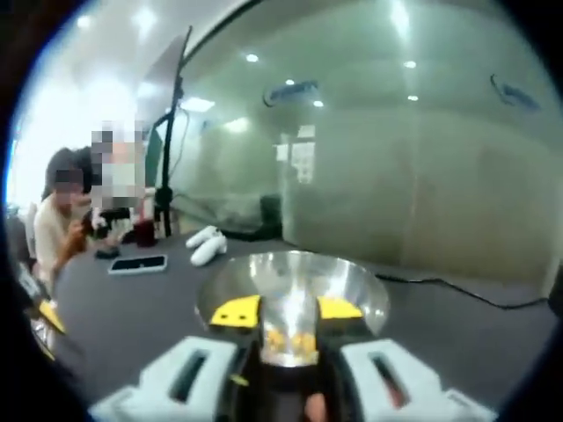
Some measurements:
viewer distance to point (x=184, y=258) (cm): 42.7
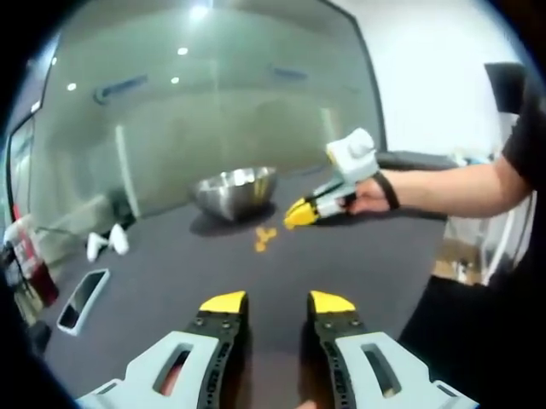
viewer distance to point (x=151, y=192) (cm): 57.0
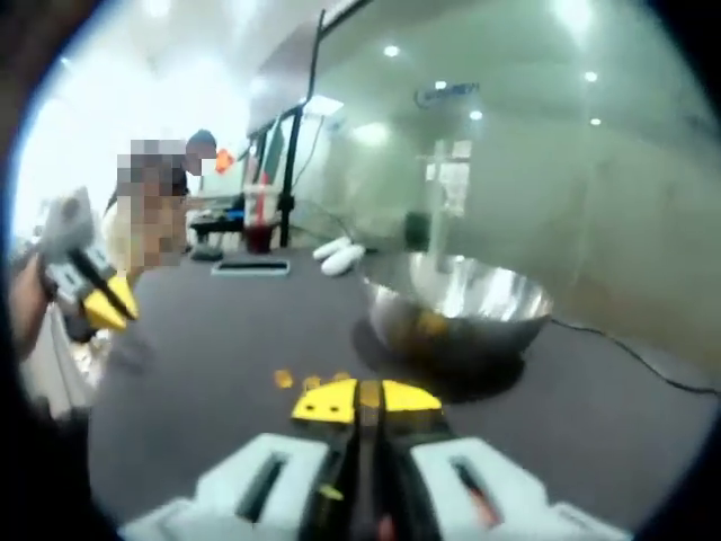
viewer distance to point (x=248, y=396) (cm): 15.3
